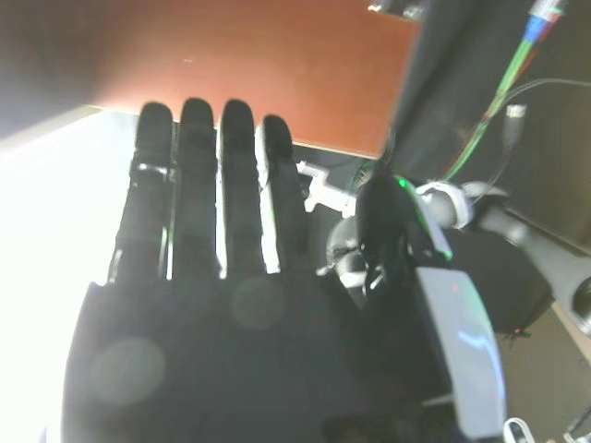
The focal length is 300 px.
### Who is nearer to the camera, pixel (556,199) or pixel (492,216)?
From the camera's viewpoint, the closer of pixel (556,199) and pixel (492,216) is pixel (492,216).

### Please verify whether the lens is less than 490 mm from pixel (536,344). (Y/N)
N

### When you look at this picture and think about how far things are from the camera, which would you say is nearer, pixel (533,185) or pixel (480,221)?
The nearer to the camera, of pixel (533,185) and pixel (480,221), is pixel (480,221).

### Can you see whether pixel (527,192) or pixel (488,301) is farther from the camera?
Of pixel (527,192) and pixel (488,301), the one sitting further away is pixel (488,301).

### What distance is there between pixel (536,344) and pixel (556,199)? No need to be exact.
The real-world distance between pixel (536,344) and pixel (556,199) is approximately 654 mm.

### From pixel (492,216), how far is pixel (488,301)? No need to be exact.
The vector from pixel (492,216) to pixel (488,301) has a length of 663 mm.

